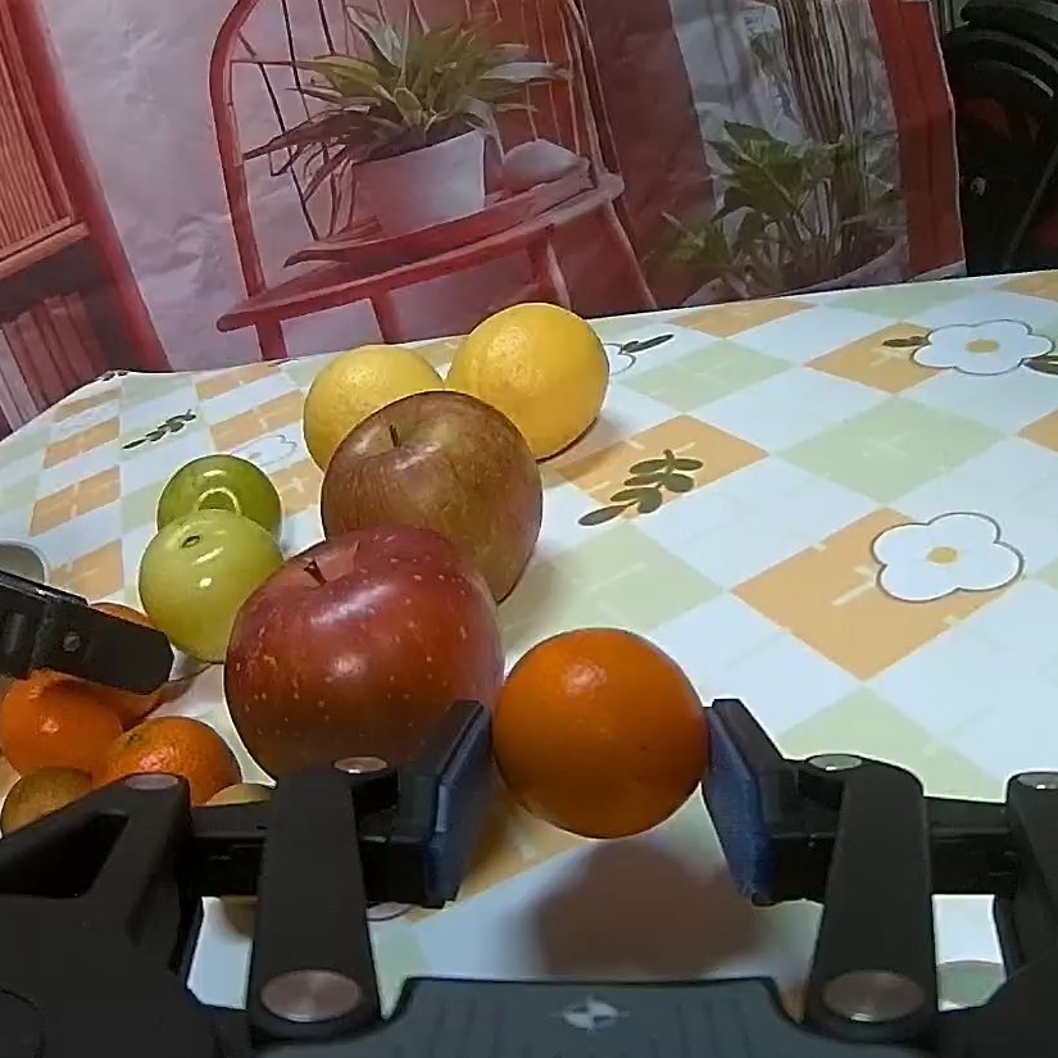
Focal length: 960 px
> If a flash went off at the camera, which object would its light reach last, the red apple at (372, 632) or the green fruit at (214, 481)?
the green fruit
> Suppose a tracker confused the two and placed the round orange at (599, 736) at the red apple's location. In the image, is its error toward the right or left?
left
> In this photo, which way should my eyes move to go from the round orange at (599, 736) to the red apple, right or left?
left
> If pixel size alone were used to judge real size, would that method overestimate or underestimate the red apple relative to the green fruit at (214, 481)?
overestimate
